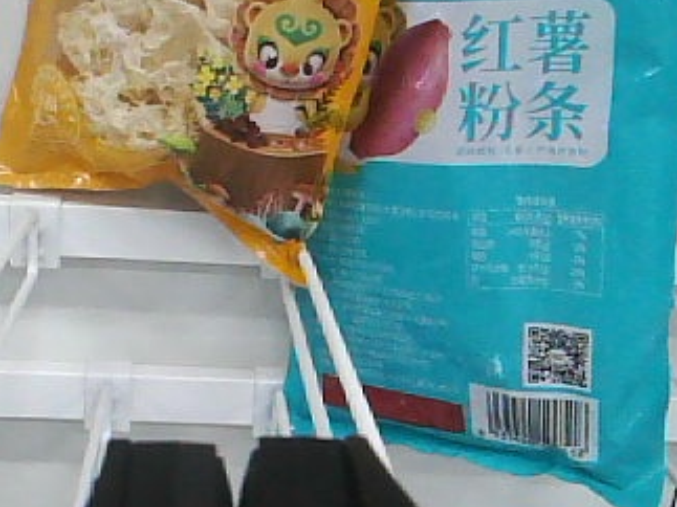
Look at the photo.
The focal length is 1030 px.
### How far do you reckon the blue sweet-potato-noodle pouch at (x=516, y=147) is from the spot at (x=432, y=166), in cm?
Around 3.6 cm.

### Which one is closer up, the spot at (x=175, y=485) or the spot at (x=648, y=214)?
The spot at (x=175, y=485).

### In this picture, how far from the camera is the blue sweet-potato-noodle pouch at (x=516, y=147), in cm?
Around 45.7 cm.

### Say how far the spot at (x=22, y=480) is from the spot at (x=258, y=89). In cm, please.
Around 30.0 cm.

